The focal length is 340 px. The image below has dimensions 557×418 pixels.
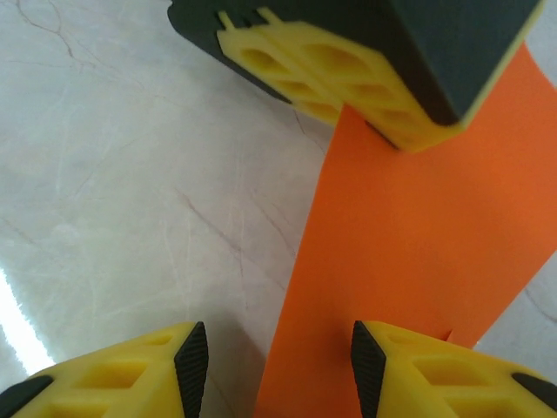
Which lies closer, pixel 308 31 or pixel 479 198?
pixel 308 31

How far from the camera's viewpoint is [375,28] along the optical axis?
42 millimetres

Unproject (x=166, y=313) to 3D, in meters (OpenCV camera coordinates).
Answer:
(-0.032, 0.031, 0.102)

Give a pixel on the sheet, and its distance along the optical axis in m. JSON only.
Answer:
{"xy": [418, 244], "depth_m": 0.108}

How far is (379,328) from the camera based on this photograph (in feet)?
0.27

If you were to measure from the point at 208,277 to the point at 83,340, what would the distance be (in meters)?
0.04

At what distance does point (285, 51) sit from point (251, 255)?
0.218ft

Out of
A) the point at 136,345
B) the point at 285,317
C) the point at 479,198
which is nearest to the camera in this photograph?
the point at 136,345

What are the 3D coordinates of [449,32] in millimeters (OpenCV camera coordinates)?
(23, -24, 45)

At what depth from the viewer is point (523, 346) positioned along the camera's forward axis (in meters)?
0.12

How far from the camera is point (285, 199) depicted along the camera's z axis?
0.12 m

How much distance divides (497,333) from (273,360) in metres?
0.08

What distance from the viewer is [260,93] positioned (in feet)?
0.43

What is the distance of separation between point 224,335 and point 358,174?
0.06m

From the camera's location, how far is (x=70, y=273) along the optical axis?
10.1 cm

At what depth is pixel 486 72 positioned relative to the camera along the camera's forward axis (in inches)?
2.30

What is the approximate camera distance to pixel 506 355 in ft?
0.37
